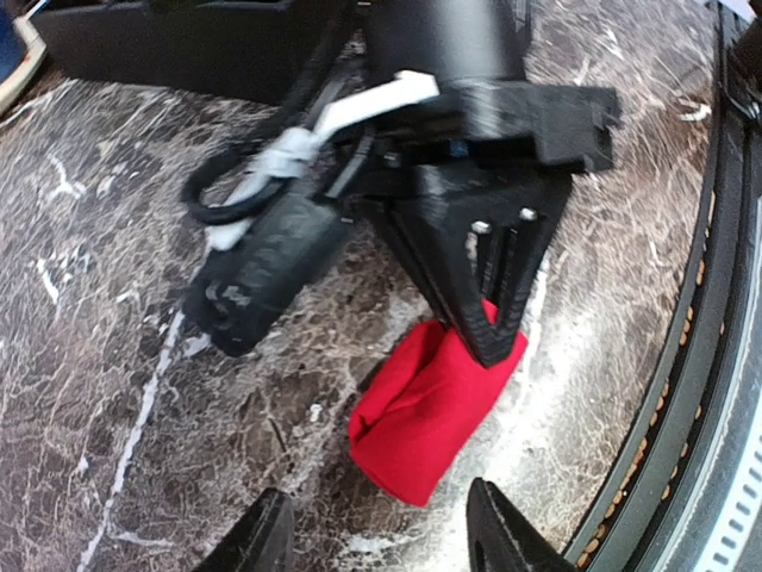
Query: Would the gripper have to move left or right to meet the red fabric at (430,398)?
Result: Hmm, right.
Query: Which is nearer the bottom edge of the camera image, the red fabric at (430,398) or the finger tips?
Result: The finger tips are nearer the bottom of the camera image than the red fabric at (430,398).
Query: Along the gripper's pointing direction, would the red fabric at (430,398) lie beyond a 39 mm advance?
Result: Yes.
